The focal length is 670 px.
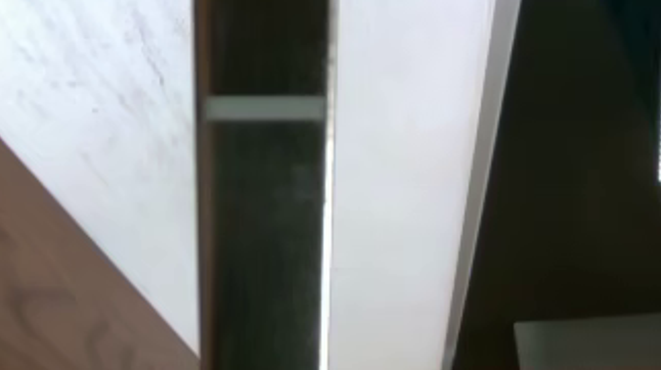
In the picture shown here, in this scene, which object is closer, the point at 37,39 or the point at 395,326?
the point at 37,39

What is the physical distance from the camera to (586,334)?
3.681 feet

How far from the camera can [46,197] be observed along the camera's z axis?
1.828ft

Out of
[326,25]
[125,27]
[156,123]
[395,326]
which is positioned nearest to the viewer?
[326,25]

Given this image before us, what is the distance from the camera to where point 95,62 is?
1.423ft

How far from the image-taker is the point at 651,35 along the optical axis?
23.46 inches

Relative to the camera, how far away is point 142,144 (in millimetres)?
517

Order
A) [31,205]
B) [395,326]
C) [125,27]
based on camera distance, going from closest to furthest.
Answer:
[125,27]
[31,205]
[395,326]

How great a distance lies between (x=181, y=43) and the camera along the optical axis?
0.427 metres

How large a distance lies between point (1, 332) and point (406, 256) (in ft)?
1.319

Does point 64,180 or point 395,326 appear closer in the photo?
point 64,180

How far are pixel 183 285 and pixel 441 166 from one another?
35.6 centimetres

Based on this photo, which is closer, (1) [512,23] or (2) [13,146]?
(1) [512,23]

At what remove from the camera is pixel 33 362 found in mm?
511

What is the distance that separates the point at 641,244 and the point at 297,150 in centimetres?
94.7

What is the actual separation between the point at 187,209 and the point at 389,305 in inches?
12.85

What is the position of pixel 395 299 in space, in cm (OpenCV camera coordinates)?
(7.8, 13.9, 81.1)

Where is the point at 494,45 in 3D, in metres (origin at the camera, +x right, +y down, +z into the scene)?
(0.103, -0.088, 0.435)

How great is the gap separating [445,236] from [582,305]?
498 millimetres

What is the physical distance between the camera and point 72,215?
0.604 m

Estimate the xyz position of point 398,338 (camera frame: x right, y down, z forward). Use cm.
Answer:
(9.4, 21.7, 94.3)

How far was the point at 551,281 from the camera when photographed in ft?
3.231

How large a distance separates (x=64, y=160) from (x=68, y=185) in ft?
0.125
